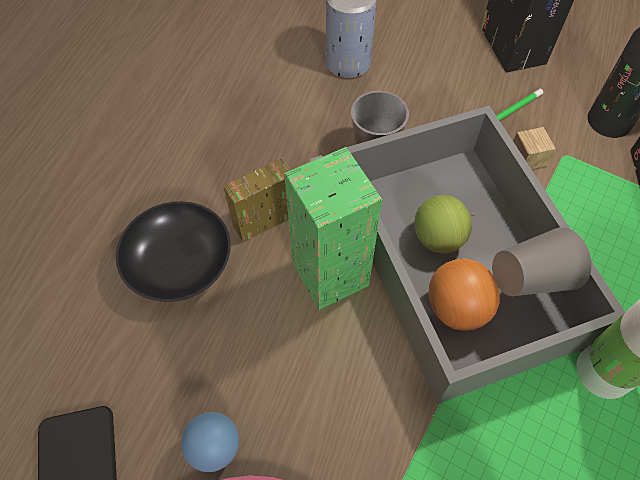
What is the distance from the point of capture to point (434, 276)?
26.19 inches

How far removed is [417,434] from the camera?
638mm

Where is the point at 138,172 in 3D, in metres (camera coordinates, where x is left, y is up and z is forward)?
(0.238, 0.089, 0.805)

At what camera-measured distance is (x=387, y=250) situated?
25.98 inches

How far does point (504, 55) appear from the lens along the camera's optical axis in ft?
2.89

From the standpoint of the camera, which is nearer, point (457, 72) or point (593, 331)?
point (593, 331)

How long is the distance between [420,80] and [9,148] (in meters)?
0.58

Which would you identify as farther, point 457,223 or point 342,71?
point 342,71

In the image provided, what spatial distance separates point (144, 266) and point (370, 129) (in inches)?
13.41

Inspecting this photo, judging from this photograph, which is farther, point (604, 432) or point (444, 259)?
point (444, 259)

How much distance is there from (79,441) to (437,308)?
1.300ft

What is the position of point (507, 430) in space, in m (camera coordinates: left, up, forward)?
(-0.195, -0.199, 0.639)

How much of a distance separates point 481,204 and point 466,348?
19.4cm

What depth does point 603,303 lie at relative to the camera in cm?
63.9

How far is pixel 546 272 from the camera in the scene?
24.17 inches

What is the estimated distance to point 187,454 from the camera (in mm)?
587

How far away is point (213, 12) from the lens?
95.5 centimetres
